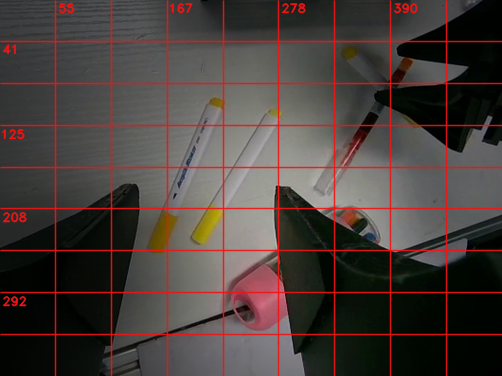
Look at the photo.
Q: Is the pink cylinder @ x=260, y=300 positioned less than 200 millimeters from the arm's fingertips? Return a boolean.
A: True
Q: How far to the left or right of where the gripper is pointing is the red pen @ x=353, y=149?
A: The left/right displacement of the red pen @ x=353, y=149 relative to the tool tip is 128 millimeters right.
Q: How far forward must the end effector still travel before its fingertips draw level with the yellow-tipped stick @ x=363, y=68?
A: The remaining forward travel before the fingers are even with the yellow-tipped stick @ x=363, y=68 is 190 millimeters.
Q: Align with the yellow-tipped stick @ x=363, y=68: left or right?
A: From the hand's current position, the yellow-tipped stick @ x=363, y=68 is to the right.
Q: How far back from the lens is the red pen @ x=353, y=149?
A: The red pen @ x=353, y=149 sits 338 millimeters from the camera.
